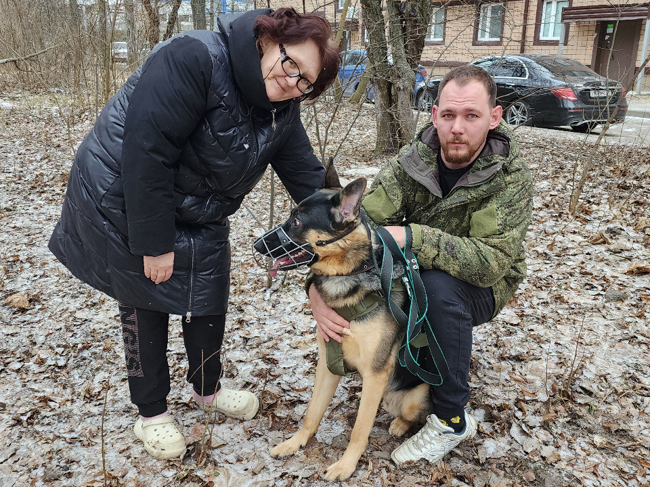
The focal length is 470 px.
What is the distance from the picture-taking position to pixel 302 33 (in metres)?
2.09

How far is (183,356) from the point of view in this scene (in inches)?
150

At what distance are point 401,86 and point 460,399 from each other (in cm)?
618

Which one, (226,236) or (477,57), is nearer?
(226,236)

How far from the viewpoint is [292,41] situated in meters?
2.08

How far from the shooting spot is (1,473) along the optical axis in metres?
2.58

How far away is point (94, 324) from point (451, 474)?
3.25 metres

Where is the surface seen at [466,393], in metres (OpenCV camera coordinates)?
(0.79, 0.84, 2.63)

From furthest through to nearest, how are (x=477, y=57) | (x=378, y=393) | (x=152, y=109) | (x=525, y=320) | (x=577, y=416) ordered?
(x=477, y=57)
(x=525, y=320)
(x=577, y=416)
(x=378, y=393)
(x=152, y=109)

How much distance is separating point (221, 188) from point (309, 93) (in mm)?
663

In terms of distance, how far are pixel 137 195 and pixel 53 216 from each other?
5467 millimetres

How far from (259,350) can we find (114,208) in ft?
6.86

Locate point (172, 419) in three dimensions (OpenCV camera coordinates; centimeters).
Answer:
(-89, 103, 275)

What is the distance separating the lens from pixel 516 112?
10734mm

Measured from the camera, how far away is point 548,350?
367 cm

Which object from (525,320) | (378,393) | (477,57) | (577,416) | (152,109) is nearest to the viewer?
(152,109)

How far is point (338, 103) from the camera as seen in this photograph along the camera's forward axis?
4.34m

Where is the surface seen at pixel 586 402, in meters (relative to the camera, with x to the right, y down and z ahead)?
(1.71, 1.04, 3.08)

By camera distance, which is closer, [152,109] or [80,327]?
[152,109]

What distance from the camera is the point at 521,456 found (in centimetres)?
271

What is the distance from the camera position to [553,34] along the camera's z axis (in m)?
22.1

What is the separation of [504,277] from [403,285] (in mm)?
673

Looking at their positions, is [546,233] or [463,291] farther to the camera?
[546,233]
